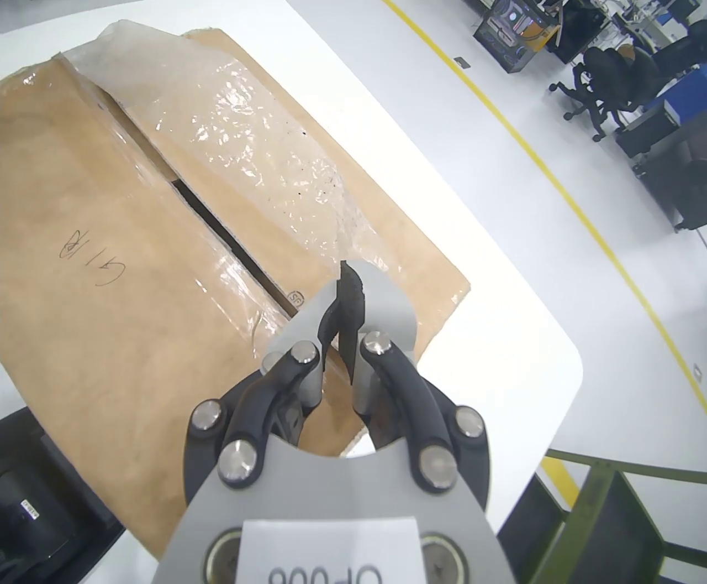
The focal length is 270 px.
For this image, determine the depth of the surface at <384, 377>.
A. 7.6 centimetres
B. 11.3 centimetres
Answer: A.
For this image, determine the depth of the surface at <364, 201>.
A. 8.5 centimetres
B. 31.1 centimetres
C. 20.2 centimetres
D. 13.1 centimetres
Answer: C.
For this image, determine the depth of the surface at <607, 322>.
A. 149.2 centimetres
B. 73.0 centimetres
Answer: A.
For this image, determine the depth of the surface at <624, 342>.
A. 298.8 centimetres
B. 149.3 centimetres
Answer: B.
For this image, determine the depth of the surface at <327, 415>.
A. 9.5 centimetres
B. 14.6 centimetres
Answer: B.
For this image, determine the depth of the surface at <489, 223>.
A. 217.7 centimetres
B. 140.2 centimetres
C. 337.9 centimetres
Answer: B.
